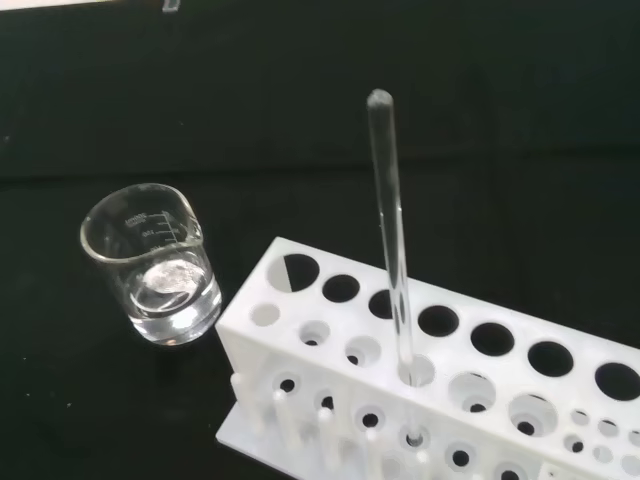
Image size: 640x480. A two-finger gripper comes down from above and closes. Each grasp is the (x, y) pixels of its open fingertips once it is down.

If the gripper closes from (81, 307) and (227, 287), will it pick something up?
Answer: No

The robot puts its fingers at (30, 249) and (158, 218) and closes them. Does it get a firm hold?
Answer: No

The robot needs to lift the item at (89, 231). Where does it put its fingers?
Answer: [[82, 281], [213, 223]]

